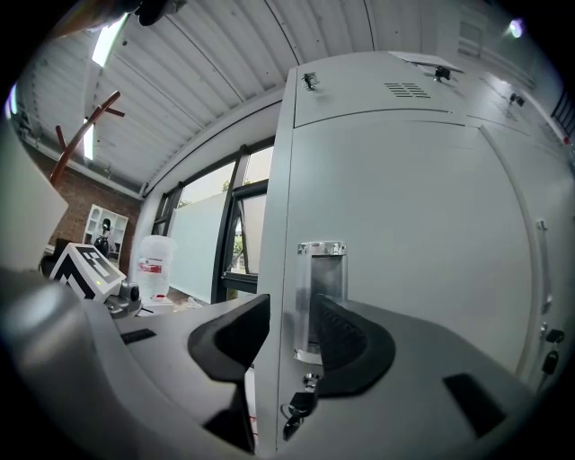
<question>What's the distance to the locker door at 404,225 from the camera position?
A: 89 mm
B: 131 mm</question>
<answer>A</answer>
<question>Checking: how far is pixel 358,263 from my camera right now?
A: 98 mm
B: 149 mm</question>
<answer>A</answer>
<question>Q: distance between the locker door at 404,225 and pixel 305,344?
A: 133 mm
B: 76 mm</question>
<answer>A</answer>
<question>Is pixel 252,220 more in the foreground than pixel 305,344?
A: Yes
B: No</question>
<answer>B</answer>
